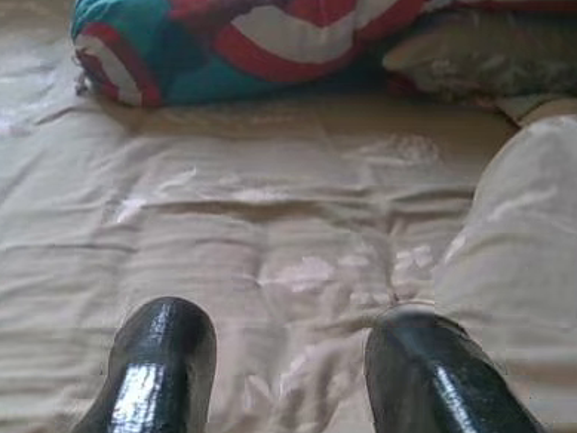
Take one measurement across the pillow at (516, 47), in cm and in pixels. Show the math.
Physical size ≈ 11.5 cm
Opposite edges: (516, 14), (518, 94)
Size in pixels = √((518 − 516)² + (94 − 14)²) = 80 px
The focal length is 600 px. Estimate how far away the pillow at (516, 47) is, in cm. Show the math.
Depth = focal length × physical size ÷ size in pixels = 600 × 11.5 ÷ 80 = 86.2 cm
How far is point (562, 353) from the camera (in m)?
0.37
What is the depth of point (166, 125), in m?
0.87
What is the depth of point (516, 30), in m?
0.87
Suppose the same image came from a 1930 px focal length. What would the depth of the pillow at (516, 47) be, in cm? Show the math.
Depth = focal length × physical size ÷ size in pixels = 1930 × 11.5 ÷ 80 = 277.4 cm
